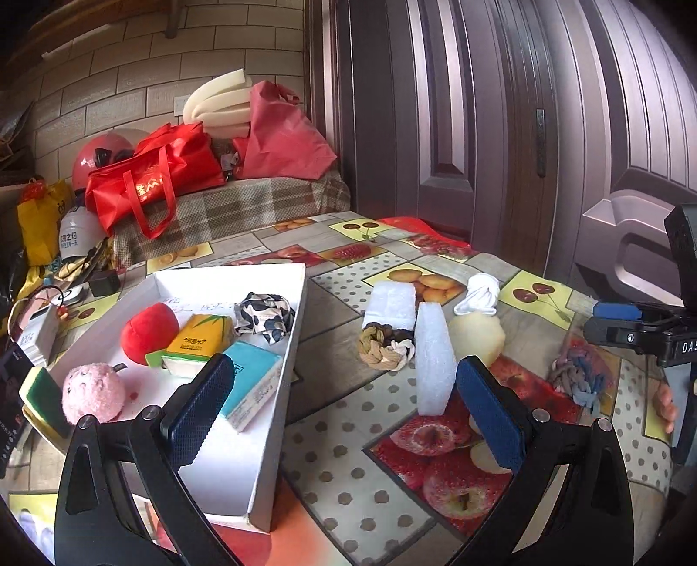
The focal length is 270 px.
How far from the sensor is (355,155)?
2.648 feet

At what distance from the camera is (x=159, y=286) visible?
1.133 feet

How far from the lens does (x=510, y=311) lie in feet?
0.962

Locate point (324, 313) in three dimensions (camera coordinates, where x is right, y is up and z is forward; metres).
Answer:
(-0.025, -0.033, 0.316)

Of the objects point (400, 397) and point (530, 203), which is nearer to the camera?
point (400, 397)

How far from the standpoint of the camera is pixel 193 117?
596 mm

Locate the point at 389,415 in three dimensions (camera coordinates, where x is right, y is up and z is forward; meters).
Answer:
(0.033, -0.097, 0.183)

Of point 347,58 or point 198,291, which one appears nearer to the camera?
point 198,291

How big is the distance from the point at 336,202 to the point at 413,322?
630 mm

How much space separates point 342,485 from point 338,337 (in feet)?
0.516

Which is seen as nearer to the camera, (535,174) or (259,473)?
(259,473)

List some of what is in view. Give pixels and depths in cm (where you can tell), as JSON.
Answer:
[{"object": "plaid-covered bench", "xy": [244, 204], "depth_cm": 69.6}, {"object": "red helmet", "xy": [98, 153]}]

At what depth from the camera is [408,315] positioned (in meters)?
0.270

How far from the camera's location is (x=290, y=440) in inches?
6.45

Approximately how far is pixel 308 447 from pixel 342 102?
0.953 metres

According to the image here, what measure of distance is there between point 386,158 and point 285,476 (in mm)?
942

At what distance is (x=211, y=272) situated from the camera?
340 millimetres

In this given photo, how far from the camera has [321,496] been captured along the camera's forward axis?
0.409 feet
